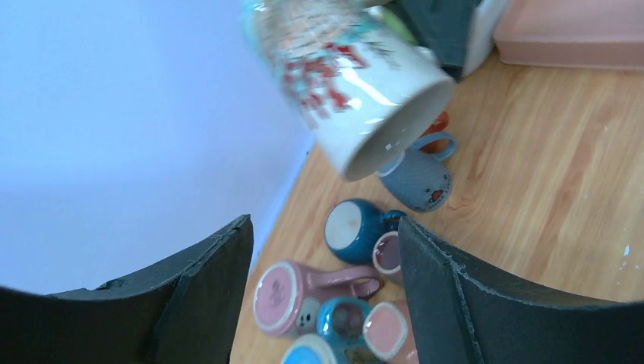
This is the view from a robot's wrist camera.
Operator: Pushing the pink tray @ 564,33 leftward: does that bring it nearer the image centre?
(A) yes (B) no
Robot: (A)
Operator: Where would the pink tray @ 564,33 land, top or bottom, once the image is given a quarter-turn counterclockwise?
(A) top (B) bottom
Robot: (A)
